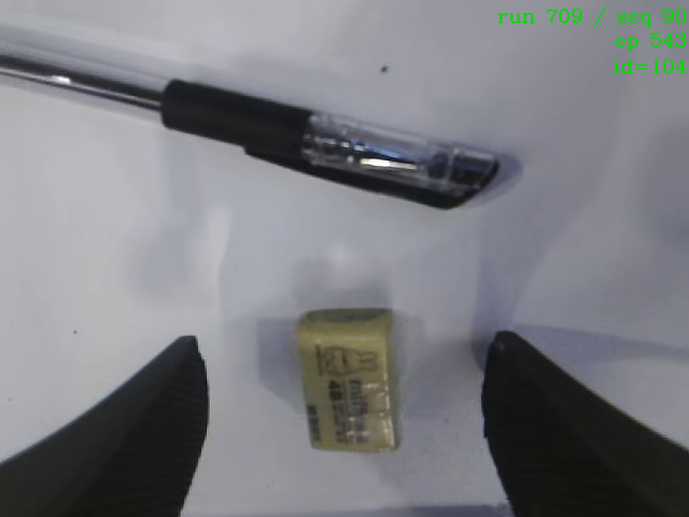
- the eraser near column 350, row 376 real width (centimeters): 2.1
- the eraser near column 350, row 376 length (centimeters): 3.3
